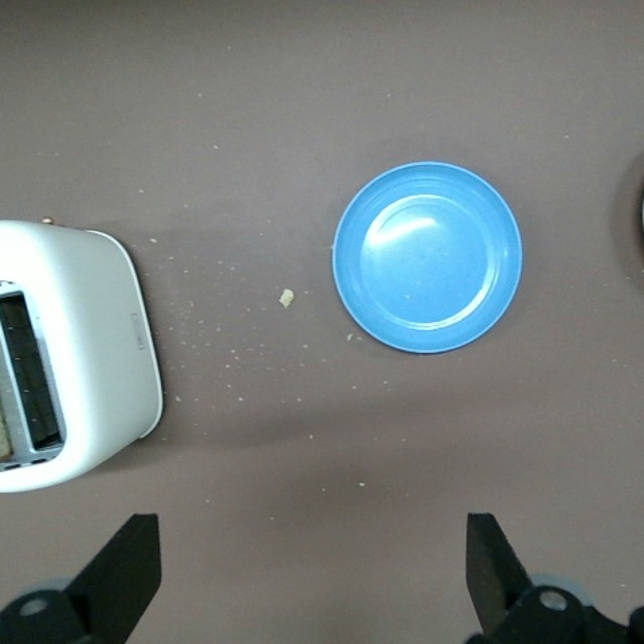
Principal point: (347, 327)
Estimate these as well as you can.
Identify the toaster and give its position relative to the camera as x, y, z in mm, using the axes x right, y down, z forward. (-236, -29, 411)
